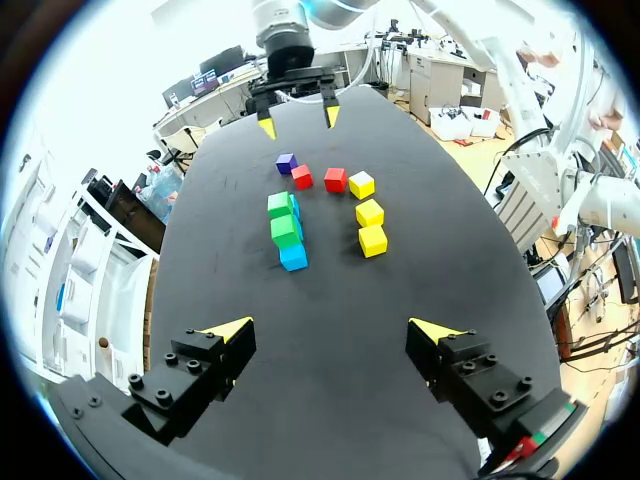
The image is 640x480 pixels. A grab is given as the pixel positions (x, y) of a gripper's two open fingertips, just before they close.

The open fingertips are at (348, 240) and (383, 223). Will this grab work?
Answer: No

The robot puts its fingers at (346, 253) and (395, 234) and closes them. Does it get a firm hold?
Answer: Yes

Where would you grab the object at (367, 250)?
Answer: [[354, 250], [390, 239]]

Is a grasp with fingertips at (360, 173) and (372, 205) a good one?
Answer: Yes

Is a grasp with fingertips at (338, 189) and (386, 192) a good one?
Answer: No

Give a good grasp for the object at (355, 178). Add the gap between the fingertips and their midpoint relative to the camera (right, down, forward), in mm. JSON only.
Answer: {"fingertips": [[347, 204], [372, 175]], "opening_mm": 81, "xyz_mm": [54, -94, 345]}

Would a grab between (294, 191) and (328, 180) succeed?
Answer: No

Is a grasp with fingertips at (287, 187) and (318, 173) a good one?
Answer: Yes

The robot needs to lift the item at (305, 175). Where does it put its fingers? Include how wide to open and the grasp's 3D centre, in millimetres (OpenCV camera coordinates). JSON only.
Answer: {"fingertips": [[290, 185], [316, 176]], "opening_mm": 50, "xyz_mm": [-48, -120, 380]}

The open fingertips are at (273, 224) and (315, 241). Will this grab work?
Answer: No

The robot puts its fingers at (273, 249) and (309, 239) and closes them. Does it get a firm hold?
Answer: Yes

